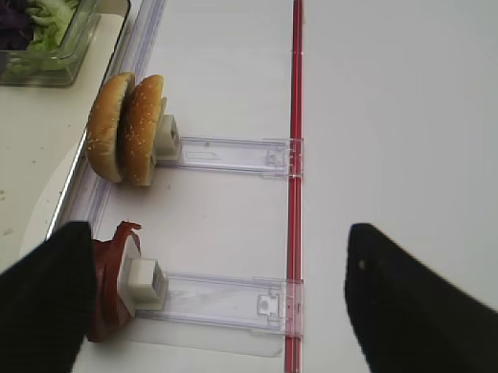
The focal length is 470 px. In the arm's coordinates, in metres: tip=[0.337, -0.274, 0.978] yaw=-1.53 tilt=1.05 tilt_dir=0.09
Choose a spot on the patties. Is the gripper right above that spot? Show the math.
Patties: pixel (108, 281)
Where the gripper would land: below the image
Error right in the image ~ -0.083 m
Error up in the image ~ 0.058 m
Image right, in the arm's axes = (cos(yaw), sin(yaw)) = (cos(-1.53), sin(-1.53)) = (0.041, -0.999)
Image up, in the arm's axes = (-sin(yaw), cos(yaw)) = (0.999, 0.041)
Move = error right * image right + error up * image up = -0.083 * (0.041, -0.999) + 0.058 * (0.999, 0.041) = (0.055, 0.085) m
New position = tip + move = (0.337, -0.274) + (0.055, 0.085) = (0.392, -0.189) m
Length of the move = sqrt(0.055**2 + 0.085**2) = 0.101 m
Lined up (within 0.02 m)? 0.101 >= 0.02, so no
